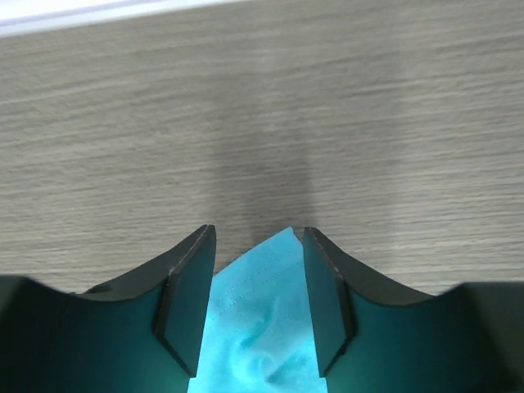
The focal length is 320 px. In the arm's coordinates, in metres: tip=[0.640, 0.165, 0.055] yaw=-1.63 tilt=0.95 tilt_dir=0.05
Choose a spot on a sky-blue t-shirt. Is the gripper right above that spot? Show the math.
Sky-blue t-shirt: pixel (262, 327)
Spot straight below the gripper: (265, 232)
Offset right in the image ≈ -0.001 m
Offset up in the image ≈ -0.051 m
Image right, in the arm's axes = (cos(yaw), sin(yaw)) = (cos(-1.63), sin(-1.63)) = (-0.059, -0.998)
Image up, in the arm's axes = (-sin(yaw), cos(yaw)) = (0.998, -0.059)
Move = offset right × image right + offset up × image up = -0.001 × (-0.059, -0.998) + (-0.051) × (0.998, -0.059) = (-0.051, 0.004) m
Goal = tip + move = (0.640, 0.165) + (-0.051, 0.004) = (0.589, 0.169) m
Distance to move = √((-0.051)² + 0.004²) = 0.051 m
Lined up (within 0.02 m)? 0.051 ≥ 0.02, so no
